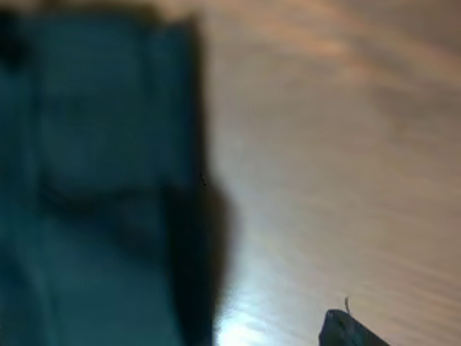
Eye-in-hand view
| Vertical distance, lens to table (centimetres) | 27 |
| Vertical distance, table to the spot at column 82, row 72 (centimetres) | 3 |
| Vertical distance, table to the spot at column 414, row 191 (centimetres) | 0 |
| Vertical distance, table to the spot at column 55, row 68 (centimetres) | 3 |
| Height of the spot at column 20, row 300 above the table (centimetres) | 5 |
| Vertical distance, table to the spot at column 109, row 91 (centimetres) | 3 |
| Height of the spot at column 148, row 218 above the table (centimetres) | 4 |
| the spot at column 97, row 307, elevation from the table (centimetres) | 4 |
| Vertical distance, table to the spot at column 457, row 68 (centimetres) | 0 |
